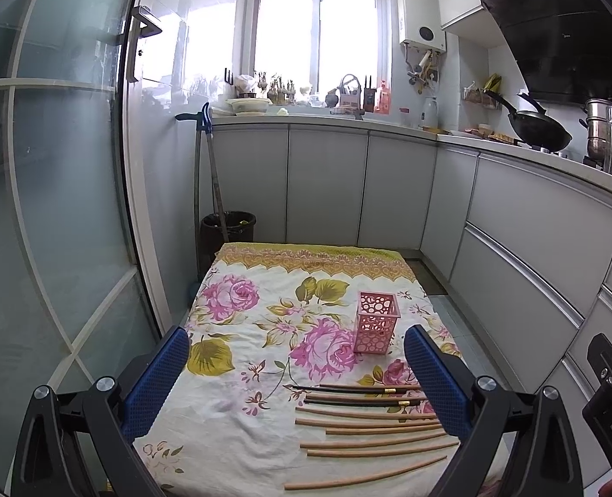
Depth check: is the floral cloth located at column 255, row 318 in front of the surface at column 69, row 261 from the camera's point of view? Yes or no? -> No
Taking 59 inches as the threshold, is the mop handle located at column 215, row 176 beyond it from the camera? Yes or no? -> No
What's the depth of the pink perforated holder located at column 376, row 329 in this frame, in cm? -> It's 45.9 centimetres away.
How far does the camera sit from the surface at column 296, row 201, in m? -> The depth is 1.384 metres.
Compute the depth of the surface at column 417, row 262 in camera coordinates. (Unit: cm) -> Roughly 154.9 centimetres.
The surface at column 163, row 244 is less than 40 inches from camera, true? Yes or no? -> Yes
